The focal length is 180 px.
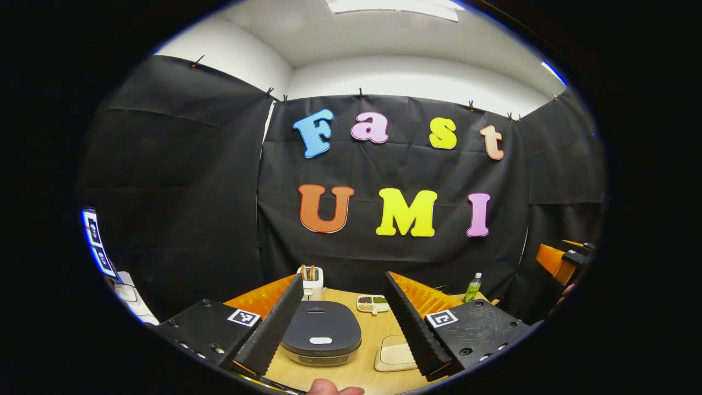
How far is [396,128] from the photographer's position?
38.00 inches

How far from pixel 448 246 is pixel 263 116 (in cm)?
145.6

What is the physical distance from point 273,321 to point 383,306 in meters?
0.74

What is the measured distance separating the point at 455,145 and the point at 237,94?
1.36m

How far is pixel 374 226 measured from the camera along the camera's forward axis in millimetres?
940

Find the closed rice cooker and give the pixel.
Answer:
(321, 333)

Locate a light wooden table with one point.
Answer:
(378, 335)

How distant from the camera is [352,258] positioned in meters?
0.94

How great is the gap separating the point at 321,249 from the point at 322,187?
15.88 inches

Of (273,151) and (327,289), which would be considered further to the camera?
(273,151)

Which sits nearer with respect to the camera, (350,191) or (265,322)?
(265,322)

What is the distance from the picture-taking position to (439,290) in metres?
0.80

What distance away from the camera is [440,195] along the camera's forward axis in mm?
881

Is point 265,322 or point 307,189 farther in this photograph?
point 307,189

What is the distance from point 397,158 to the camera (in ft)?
3.09

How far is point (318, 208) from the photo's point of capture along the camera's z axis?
0.98 metres

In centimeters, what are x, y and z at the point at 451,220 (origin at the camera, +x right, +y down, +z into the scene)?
(55.8, 12.8, 84.6)

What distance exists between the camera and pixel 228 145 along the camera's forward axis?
2.487ft

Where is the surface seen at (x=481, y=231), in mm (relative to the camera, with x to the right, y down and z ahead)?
(750, 203, 776)
